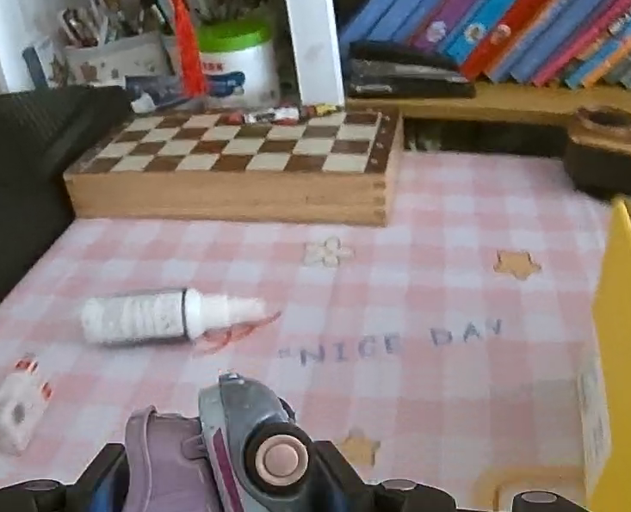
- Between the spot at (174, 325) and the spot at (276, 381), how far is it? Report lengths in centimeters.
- Approximately 7.4 cm
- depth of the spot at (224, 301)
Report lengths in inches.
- Approximately 15.8 in
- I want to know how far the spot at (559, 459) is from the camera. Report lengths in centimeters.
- Approximately 30.7 cm
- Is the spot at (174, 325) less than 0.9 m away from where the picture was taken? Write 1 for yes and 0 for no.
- 1
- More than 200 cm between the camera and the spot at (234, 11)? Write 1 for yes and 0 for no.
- 0
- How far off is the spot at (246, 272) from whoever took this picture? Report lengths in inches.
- Approximately 18.3 in
